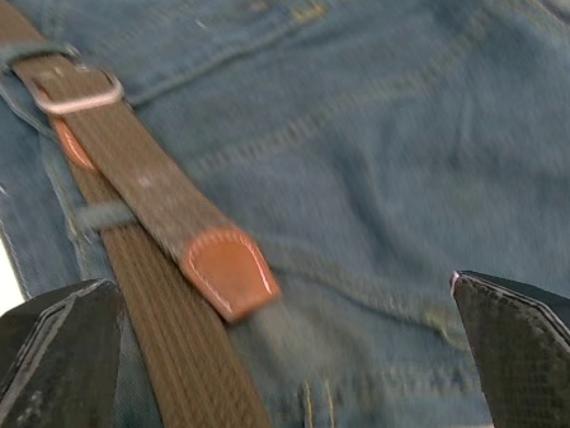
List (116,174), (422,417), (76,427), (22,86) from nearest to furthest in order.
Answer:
(76,427)
(422,417)
(116,174)
(22,86)

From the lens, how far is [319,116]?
21.4 centimetres

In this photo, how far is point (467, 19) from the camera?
0.797 ft

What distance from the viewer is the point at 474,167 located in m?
0.198

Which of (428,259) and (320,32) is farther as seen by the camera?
(320,32)

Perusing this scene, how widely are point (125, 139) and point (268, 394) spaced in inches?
4.45

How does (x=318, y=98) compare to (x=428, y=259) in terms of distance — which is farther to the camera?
(x=318, y=98)

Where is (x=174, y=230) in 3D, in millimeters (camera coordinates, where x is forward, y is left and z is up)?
(161, 36, -5)

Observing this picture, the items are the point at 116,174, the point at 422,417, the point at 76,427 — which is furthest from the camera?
the point at 116,174

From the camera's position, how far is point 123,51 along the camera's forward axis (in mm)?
256

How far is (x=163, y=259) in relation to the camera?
15.9 centimetres

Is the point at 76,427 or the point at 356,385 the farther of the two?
the point at 356,385

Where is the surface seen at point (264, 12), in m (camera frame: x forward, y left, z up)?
(0.277, 0.011, 0.110)

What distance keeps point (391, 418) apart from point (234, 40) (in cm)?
19.2

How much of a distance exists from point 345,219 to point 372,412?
0.069m

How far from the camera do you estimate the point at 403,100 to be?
21.9 centimetres

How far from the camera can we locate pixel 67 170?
18.8 cm

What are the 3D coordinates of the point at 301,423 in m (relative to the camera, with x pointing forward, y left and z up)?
(0.142, -0.005, -0.061)

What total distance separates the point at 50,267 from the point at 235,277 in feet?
0.214

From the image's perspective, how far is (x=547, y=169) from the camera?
193 millimetres

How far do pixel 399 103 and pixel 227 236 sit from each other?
10.4cm

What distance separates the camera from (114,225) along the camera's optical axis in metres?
0.166

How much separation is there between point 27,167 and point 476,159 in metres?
0.179
